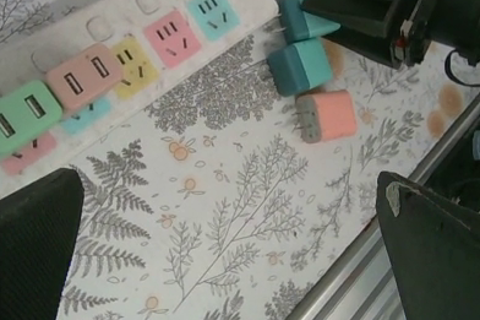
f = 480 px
lateral correction for the teal plug near [299, 66]:
60 mm right
the pink plug near [327, 113] offset from the gripper tips along pointing direction:
188 mm
approach-axis distance from the jaw tips to the teal plug near [299, 66]:
213 mm
